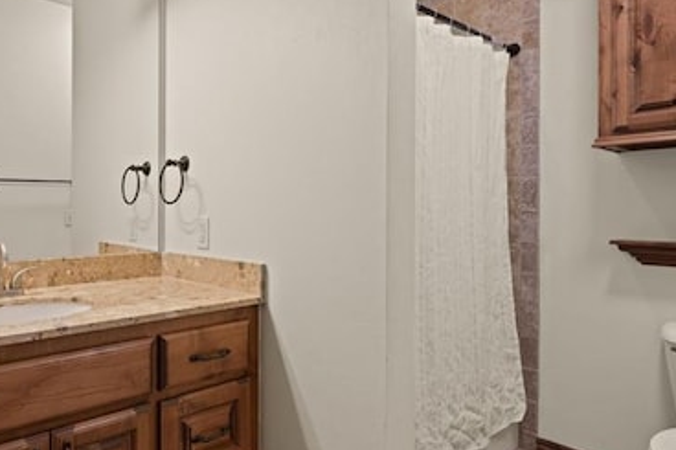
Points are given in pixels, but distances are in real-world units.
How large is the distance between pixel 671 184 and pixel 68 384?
2.28m

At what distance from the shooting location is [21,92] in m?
1.72

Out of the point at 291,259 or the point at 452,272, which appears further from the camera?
the point at 452,272

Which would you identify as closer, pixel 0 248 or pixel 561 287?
pixel 0 248

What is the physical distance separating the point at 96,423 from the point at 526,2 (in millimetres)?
2550

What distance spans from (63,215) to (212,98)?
66 centimetres

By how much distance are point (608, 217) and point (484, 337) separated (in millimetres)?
741

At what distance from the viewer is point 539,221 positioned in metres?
2.69

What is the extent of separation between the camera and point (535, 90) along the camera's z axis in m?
2.70

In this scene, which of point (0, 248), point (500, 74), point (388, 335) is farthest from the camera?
point (500, 74)

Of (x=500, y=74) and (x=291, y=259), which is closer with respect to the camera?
(x=291, y=259)

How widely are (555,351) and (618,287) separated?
388mm

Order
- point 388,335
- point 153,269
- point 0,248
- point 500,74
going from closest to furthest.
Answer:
point 388,335, point 0,248, point 153,269, point 500,74

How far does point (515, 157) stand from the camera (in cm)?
276

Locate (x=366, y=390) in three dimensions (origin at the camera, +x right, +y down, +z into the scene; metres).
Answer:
(0.06, 0.42, 1.37)

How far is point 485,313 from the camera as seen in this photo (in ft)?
7.58

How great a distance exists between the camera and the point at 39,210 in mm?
1716

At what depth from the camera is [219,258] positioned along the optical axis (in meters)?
1.75

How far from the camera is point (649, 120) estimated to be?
2.20 metres

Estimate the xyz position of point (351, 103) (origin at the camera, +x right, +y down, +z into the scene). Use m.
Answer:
(0.02, -0.30, 1.41)

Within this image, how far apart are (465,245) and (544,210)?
671 millimetres

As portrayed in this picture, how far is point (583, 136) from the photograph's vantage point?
2566mm

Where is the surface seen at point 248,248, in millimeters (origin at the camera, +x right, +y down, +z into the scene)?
(-281, 75, 1656)
